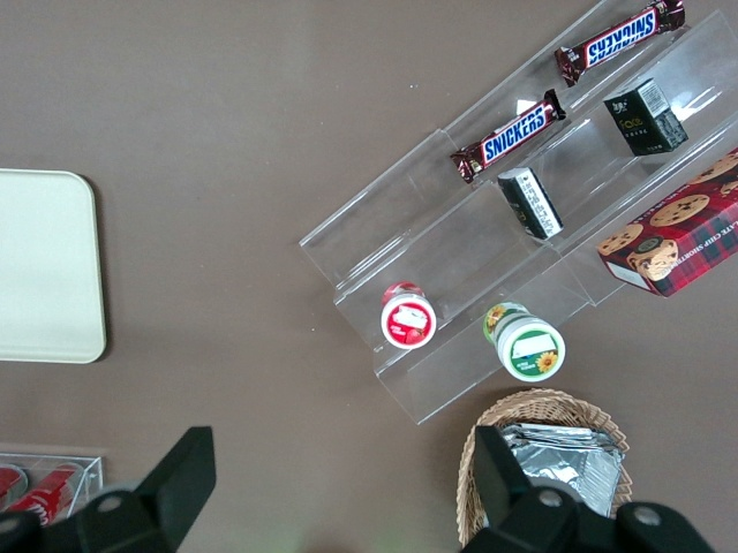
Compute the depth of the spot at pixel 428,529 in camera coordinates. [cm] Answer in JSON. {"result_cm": 67.5}
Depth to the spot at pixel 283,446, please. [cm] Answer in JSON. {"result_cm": 65.2}
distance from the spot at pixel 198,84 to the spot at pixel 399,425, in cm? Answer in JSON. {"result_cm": 51.5}
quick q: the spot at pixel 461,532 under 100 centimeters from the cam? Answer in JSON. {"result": true}
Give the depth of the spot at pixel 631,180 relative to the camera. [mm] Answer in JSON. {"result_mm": 563}
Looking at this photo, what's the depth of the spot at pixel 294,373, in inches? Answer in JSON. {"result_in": 24.8}
